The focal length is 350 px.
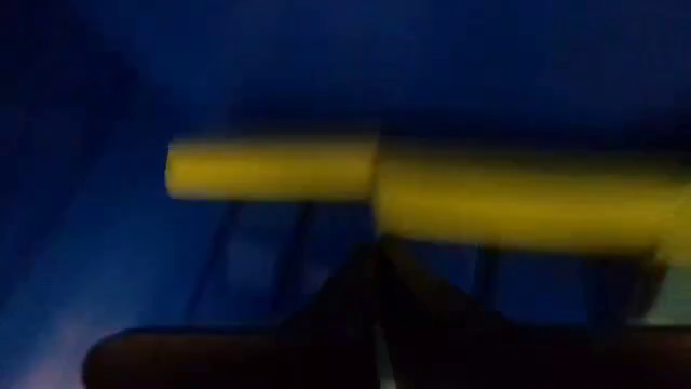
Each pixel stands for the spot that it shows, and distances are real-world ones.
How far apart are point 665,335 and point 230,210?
118 mm

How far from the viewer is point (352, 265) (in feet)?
0.276

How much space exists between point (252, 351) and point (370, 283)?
0.143 feet

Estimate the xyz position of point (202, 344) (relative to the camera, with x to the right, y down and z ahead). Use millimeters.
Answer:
(-14, 15, 35)

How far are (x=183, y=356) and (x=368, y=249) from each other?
6.5cm

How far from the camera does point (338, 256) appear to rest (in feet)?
0.386

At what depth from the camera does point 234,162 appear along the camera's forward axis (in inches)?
4.42

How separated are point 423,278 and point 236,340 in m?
0.050

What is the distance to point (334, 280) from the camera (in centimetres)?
7.5

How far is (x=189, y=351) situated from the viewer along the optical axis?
3.5 centimetres

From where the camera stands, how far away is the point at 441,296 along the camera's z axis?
68mm

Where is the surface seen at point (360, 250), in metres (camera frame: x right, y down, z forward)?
(0.004, 0.015, 0.095)

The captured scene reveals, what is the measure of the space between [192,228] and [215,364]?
0.328ft

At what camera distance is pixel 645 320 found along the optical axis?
3.72 inches

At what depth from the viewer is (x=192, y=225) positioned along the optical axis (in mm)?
126

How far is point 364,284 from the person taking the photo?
73mm

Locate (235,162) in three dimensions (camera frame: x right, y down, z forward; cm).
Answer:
(-3.5, -1.1, 11.2)

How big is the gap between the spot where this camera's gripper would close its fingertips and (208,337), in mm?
79

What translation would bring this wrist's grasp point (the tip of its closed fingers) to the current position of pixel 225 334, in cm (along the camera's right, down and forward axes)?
(-2.3, -0.5, -7.4)
